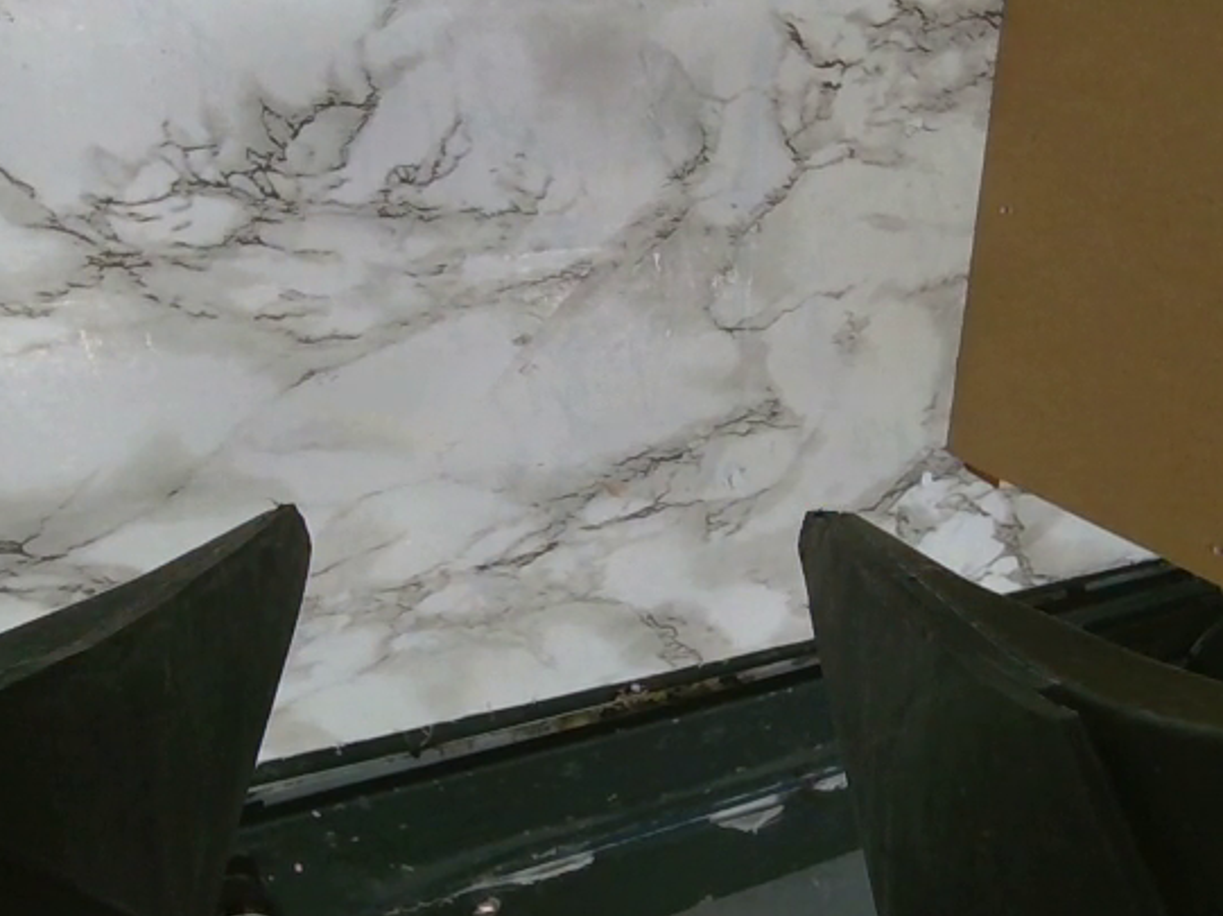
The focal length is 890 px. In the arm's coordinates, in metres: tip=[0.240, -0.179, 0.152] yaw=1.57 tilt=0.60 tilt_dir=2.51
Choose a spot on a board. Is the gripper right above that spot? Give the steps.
Board: pixel (1158, 209)
Going straight down, the gripper lands at: (408, 318)
Error right in the picture ≈ 0.212 m
Error up in the picture ≈ 0.030 m
Picture right, in the arm's axes = (cos(yaw), sin(yaw)) = (cos(1.57), sin(1.57)) = (0.001, 1.000)
Picture up, in the arm's axes = (-sin(yaw), cos(yaw)) = (-1.000, 0.001)
Move = error right × picture right + error up × picture up = 0.212 × (0.001, 1.000) + 0.030 × (-1.000, 0.001) = (-0.030, 0.212) m
Goal = tip + move = (0.240, -0.179) + (-0.030, 0.212) = (0.210, 0.033) m
Distance to move = √((-0.030)² + 0.212²) = 0.214 m
Lined up (within 0.02 m)? 0.214 ≥ 0.02, so no
